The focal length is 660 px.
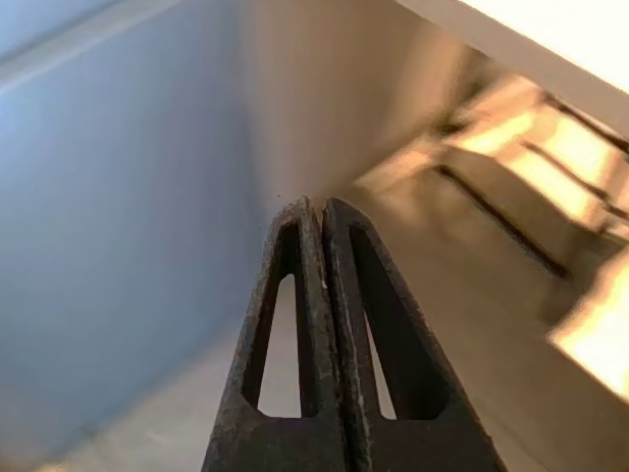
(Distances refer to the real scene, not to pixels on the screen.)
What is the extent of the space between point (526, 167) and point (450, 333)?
16.73 inches

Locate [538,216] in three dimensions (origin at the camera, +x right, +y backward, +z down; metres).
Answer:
(0.453, -1.376, -0.039)

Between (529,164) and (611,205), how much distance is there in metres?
0.181

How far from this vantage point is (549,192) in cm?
140.7

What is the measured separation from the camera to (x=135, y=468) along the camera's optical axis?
3.845ft

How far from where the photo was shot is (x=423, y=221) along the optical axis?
137.5 cm

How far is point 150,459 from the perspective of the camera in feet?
3.871

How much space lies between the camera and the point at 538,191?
140.7 cm

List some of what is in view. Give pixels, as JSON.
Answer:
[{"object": "table", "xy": [578, 23]}]

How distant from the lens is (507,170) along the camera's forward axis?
4.703 ft

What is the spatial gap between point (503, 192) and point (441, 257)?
208mm

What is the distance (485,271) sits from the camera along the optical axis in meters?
1.316

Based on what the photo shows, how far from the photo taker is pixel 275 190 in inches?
47.58

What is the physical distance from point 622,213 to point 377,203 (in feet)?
1.622

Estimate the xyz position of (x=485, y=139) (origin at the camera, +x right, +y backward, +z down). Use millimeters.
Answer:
(371, -1475, -212)
